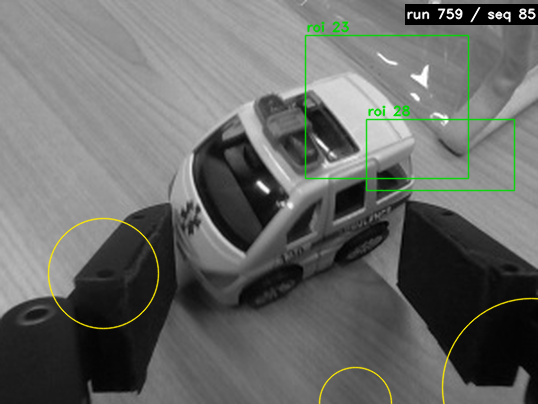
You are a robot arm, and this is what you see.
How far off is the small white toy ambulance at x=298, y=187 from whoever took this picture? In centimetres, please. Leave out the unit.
8.5
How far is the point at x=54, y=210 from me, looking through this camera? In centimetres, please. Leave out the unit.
12.0
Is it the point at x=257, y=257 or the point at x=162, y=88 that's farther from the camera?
point at x=162, y=88
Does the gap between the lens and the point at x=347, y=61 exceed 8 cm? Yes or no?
Yes
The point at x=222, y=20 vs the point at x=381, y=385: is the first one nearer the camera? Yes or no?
No
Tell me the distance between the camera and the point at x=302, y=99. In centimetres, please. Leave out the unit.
9.5
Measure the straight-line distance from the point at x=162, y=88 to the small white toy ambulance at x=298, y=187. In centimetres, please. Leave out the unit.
9.0
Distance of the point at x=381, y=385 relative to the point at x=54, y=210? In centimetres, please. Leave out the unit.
10.7
